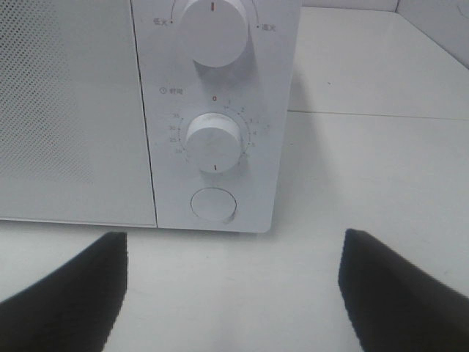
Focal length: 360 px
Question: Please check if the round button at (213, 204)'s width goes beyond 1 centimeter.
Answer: Yes.

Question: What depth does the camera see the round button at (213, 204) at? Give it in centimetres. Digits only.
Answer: 27.9

